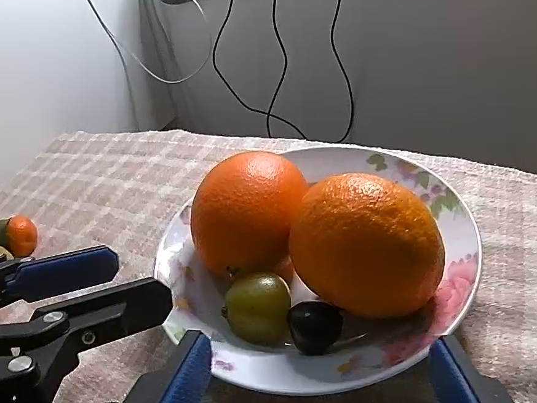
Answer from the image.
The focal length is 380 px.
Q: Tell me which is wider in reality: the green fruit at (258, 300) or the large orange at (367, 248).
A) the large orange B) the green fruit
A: A
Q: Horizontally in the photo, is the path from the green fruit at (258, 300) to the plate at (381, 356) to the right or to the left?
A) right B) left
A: A
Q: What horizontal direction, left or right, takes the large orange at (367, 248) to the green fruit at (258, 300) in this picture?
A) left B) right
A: A
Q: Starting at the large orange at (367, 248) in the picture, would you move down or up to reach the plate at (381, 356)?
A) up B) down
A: B
